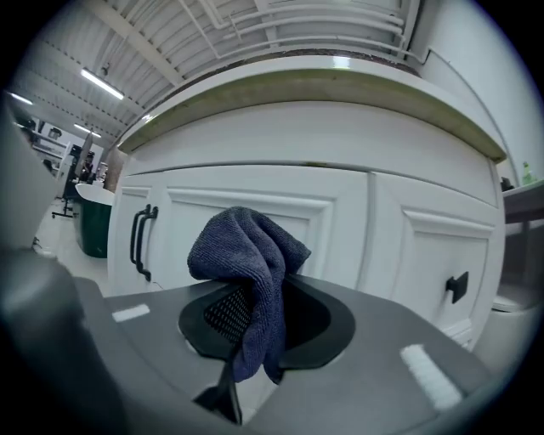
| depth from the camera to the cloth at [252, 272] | 80 millimetres |
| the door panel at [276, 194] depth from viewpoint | 115 millimetres |
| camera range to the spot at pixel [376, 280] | 84 millimetres |
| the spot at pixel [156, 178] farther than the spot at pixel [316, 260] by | 78 millimetres |
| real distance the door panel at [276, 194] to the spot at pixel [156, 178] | 223 millimetres |
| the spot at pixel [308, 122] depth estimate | 116 millimetres |
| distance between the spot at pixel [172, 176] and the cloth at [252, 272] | 188 millimetres |
